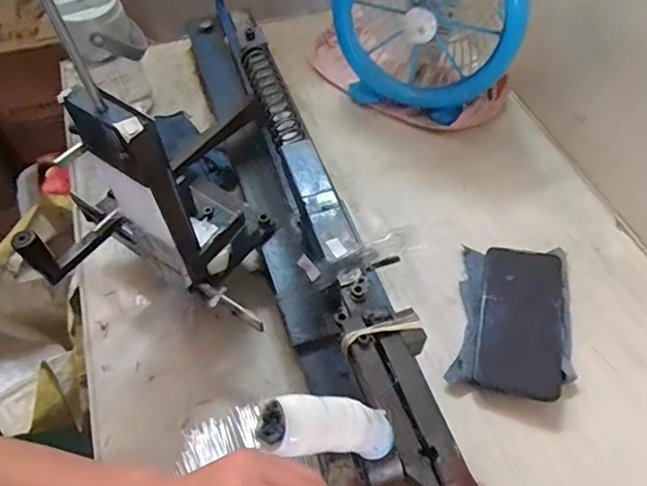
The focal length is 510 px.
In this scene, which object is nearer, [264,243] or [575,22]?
[264,243]

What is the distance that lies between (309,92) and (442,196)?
25.0 cm

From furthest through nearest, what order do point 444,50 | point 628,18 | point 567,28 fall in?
point 444,50 > point 567,28 > point 628,18

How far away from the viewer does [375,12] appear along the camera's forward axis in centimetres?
68.9

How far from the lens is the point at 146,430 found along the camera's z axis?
1.545ft

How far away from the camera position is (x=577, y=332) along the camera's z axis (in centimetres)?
51.5

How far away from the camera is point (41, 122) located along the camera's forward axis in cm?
110.6

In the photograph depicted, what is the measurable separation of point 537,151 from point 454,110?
0.391 feet

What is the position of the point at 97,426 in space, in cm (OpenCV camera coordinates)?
(-21.1, 17.1, 47.3)

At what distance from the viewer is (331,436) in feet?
0.77

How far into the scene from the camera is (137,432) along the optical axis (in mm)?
470

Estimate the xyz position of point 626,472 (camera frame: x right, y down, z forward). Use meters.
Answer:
(0.268, 0.203, 0.448)

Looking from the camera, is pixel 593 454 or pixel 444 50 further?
pixel 444 50

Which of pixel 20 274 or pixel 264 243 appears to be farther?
pixel 20 274

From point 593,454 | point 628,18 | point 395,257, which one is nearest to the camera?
point 395,257

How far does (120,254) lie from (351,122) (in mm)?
339

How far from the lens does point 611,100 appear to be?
58.3 centimetres

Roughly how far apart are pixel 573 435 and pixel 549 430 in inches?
0.85

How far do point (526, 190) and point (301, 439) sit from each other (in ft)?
1.67

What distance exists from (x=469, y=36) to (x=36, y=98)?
0.87 metres

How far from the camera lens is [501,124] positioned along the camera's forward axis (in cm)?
67.9

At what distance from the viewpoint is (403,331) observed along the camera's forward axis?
1.125ft

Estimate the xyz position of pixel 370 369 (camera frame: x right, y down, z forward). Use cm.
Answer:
(3.2, 8.5, 34.2)
